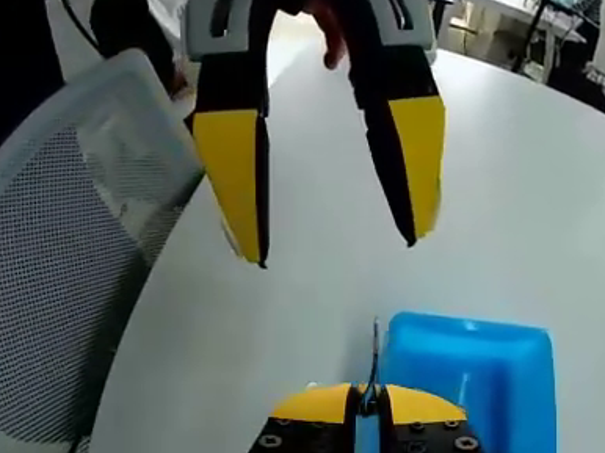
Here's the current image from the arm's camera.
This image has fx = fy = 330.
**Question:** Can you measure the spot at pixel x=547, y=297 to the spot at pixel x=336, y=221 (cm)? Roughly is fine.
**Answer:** The distance of the spot at pixel x=547, y=297 from the spot at pixel x=336, y=221 is about 22 centimeters.

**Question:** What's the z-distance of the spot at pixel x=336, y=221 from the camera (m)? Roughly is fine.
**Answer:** From the viewpoint of this photo, the spot at pixel x=336, y=221 is 0.31 meters away.

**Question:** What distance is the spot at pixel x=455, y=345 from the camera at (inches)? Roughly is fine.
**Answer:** The spot at pixel x=455, y=345 sits 8 inches from the camera.

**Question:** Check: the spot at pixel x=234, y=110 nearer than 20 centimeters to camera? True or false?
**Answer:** true

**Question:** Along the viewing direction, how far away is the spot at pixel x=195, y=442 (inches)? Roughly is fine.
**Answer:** The spot at pixel x=195, y=442 sits 8 inches from the camera.

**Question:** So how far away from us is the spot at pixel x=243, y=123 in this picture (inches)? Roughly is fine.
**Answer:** The range from the camera to the spot at pixel x=243, y=123 is 4 inches.

